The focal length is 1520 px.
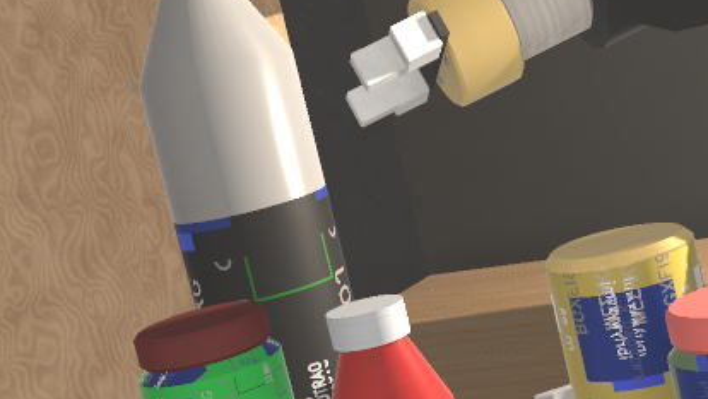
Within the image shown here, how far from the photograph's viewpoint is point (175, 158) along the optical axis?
2.704 ft

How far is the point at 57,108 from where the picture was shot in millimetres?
1121

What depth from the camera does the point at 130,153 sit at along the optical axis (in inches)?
46.63

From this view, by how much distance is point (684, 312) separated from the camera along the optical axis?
1.953 ft

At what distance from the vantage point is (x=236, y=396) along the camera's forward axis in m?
0.637

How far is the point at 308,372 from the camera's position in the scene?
0.828 meters

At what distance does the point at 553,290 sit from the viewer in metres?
0.661
